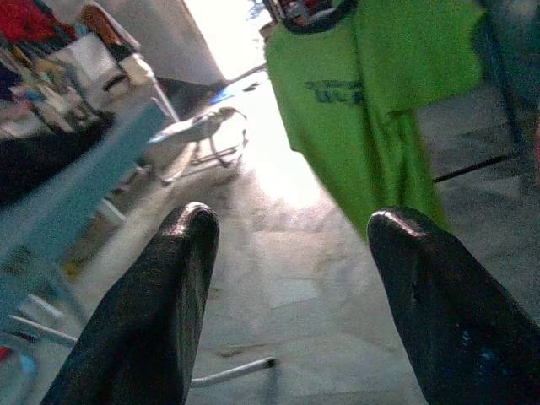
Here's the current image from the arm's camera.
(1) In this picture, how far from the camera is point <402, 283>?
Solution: ~0.084 m
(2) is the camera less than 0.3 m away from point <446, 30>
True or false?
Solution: False
